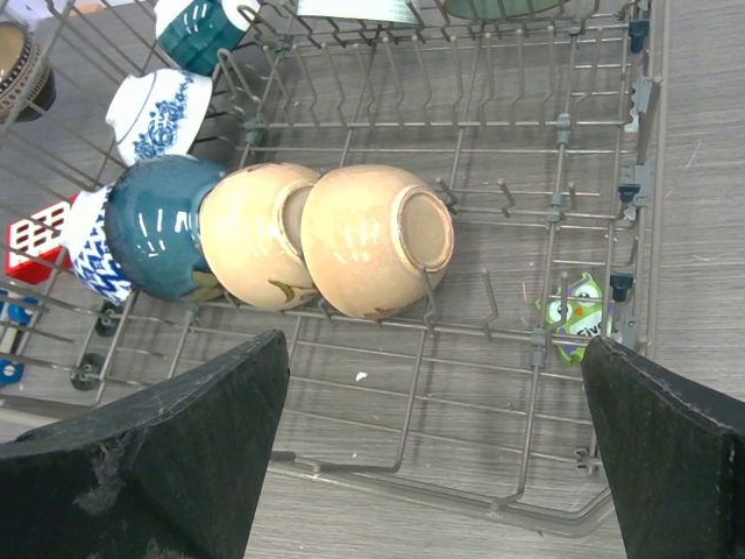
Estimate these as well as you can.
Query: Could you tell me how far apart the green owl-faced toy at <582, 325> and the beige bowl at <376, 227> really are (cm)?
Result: Approximately 17.1 centimetres
